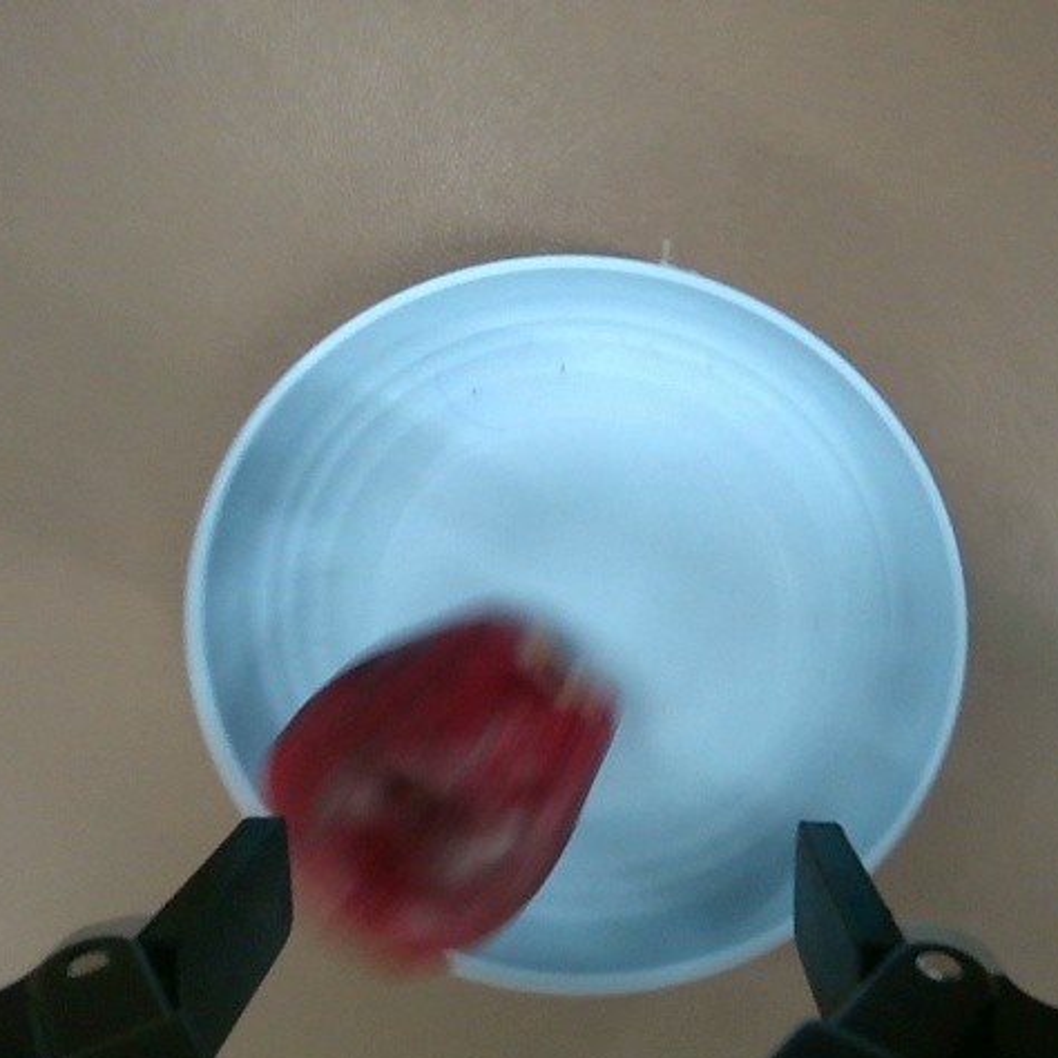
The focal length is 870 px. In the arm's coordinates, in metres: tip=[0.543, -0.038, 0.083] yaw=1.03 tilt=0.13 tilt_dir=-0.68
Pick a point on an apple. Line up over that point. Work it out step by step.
Apple: pixel (447, 786)
Spot straight below the gripper: (551, 800)
Error right in the image ≈ -0.022 m
Error up in the image ≈ 0.007 m
Image right, in the arm's axes = (cos(yaw), sin(yaw)) = (cos(1.03), sin(1.03)) = (0.515, 0.857)
Image up, in the arm's axes = (-sin(yaw), cos(yaw)) = (-0.857, 0.515)
Move = error right × image right + error up × image up = -0.022 × (0.515, 0.857) + 0.007 × (-0.857, 0.515) = (-0.017, -0.015) m
Goal = tip + move = (0.543, -0.038) + (-0.017, -0.015) = (0.526, -0.053) m
Distance to move = √((-0.017)² + (-0.015)²) = 0.023 m
Already lined up (within 0.02 m)? 0.023 ≥ 0.02, so no
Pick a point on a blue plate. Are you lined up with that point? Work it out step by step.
Blue plate: pixel (768, 514)
Spot straight below the gripper: (551, 800)
Error right in the image ≈ 0.057 m
Error up in the image ≈ 0.053 m
Image right, in the arm's axes = (cos(yaw), sin(yaw)) = (cos(1.03), sin(1.03)) = (0.515, 0.857)
Image up, in the arm's axes = (-sin(yaw), cos(yaw)) = (-0.857, 0.515)
Move = error right × image right + error up × image up = 0.057 × (0.515, 0.857) + 0.053 × (-0.857, 0.515) = (-0.016, 0.076) m
Goal = tip + move = (0.543, -0.038) + (-0.016, 0.076) = (0.527, 0.038) m
Distance to move = √((-0.016)² + 0.076²) = 0.078 m
Lined up (within 0.02 m)? 0.078 ≥ 0.02, so no
